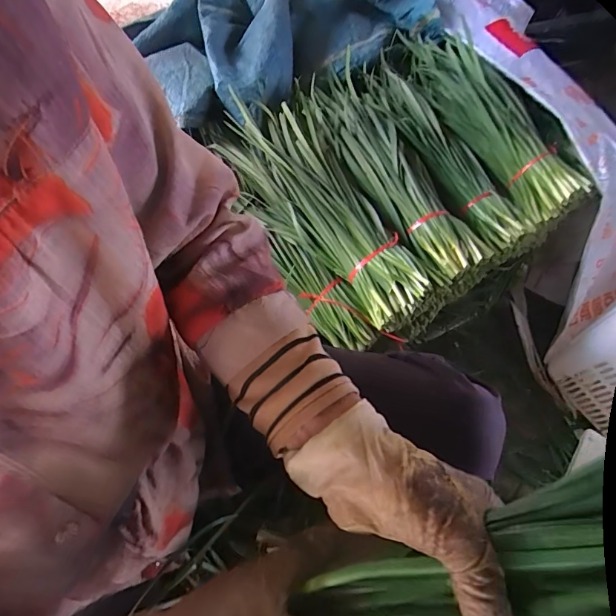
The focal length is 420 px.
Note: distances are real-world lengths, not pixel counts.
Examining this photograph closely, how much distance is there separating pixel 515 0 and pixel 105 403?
46.87 inches

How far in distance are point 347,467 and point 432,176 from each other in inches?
21.36

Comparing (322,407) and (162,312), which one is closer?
(322,407)

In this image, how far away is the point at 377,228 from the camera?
55.2 cm

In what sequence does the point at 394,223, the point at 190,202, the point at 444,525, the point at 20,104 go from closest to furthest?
the point at 20,104
the point at 444,525
the point at 190,202
the point at 394,223

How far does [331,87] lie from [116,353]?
625 millimetres

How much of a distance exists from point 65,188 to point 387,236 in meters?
0.433

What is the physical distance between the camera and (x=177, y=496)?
0.330 metres

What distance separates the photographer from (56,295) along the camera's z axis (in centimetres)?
20.9

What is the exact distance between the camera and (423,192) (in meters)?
0.590

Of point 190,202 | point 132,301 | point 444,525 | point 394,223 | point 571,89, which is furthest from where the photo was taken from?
point 571,89

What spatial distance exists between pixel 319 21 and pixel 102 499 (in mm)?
863

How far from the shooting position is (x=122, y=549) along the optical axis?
303mm

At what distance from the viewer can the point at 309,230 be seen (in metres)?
0.572

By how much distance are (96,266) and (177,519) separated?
224mm

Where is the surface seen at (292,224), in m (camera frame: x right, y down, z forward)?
(-0.022, -0.117, 0.584)

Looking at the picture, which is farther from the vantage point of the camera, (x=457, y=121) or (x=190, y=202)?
(x=457, y=121)

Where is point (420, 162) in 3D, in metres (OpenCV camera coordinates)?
(0.174, -0.225, 0.644)

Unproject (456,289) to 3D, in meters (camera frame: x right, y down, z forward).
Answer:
(0.220, -0.028, 0.617)

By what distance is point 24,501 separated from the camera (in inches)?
8.37

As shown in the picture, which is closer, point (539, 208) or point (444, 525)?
point (444, 525)

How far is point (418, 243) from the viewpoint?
0.566 meters

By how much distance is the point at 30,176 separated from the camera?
6.78 inches
